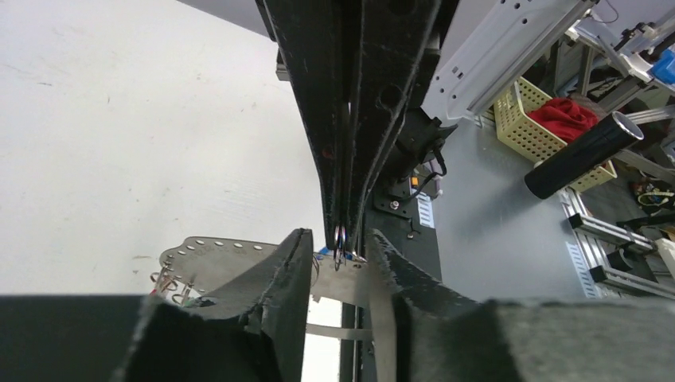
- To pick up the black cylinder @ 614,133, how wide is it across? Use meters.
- About 0.066m
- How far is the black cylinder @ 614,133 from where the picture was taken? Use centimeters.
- About 61.9cm
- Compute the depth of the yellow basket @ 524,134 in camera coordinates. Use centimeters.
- About 79.0cm
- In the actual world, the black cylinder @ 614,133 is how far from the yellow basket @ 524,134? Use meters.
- About 0.188m
